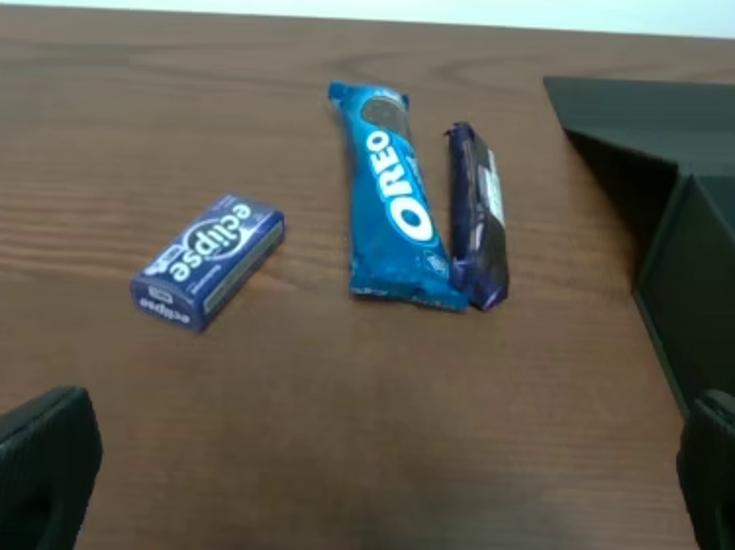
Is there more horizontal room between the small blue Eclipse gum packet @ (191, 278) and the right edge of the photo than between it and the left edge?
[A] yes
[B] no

[A] yes

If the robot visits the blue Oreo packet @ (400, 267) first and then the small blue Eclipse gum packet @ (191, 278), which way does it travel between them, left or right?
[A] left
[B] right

[A] left

